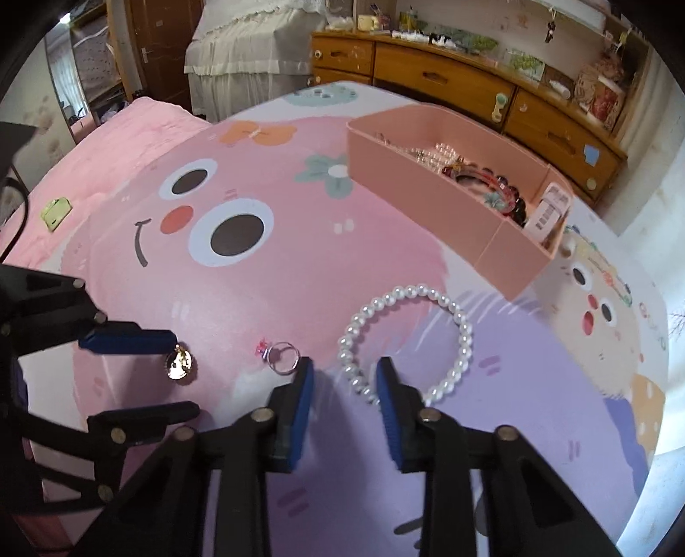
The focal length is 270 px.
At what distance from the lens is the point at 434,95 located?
2.154ft

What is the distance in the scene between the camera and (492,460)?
2.17 inches

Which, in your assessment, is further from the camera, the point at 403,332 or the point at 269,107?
the point at 269,107

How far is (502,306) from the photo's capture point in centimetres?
15.0

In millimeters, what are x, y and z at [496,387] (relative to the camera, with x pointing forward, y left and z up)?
(122, -88, -60)

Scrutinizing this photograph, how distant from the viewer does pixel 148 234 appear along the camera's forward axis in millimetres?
187

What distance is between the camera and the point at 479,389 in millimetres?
123

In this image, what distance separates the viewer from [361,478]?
100mm

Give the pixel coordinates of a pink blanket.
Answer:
[84,153]

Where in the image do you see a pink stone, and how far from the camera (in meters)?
(281, 356), 0.134 meters

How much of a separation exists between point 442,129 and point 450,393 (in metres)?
0.256

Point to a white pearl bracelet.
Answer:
(404, 344)

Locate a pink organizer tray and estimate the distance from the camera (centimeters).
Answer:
(447, 205), 15.4 centimeters

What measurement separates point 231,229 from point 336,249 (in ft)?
0.271

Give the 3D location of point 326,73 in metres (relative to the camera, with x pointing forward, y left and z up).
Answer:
(0.875, 0.069, 0.873)

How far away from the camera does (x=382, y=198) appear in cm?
20.1

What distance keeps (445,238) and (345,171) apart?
0.353 ft

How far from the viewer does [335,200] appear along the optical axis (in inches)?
7.89

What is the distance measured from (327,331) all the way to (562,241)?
234 millimetres

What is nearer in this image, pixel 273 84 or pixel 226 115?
pixel 273 84

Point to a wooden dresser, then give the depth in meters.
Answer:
(473, 84), 0.536 meters

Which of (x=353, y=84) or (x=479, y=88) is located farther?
(x=479, y=88)
